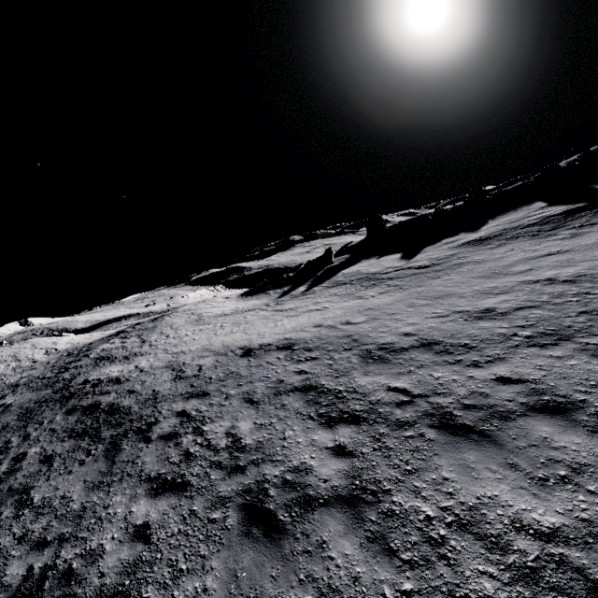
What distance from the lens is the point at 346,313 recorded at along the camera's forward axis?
1612 cm

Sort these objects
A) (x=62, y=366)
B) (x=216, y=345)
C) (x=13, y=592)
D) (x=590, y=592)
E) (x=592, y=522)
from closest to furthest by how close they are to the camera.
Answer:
(x=590, y=592)
(x=592, y=522)
(x=13, y=592)
(x=216, y=345)
(x=62, y=366)

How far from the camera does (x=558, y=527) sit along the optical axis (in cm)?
387

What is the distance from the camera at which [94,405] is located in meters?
12.1

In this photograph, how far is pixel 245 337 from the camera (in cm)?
1631

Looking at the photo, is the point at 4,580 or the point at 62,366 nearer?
the point at 4,580

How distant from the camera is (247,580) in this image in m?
4.43

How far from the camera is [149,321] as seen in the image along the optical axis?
28.2 m

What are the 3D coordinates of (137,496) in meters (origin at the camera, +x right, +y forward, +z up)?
(-3.59, 6.67, -4.41)

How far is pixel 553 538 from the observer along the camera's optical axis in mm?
3773

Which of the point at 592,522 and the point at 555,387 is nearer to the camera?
the point at 592,522

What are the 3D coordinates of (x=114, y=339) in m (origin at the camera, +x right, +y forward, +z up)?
(-14.85, 24.06, -3.27)

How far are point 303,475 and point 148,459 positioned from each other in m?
4.53

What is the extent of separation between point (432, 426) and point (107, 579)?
21.1 ft

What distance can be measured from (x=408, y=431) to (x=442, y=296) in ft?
31.9

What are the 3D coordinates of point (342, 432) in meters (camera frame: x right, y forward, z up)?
(0.99, 6.82, -3.04)

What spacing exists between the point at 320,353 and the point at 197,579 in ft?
24.9

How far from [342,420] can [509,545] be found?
3.74m

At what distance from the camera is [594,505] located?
397cm

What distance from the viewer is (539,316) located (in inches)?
368

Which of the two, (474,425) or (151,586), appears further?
(474,425)

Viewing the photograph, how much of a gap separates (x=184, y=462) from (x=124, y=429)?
12.0 feet

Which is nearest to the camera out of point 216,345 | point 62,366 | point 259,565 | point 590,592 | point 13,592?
point 590,592
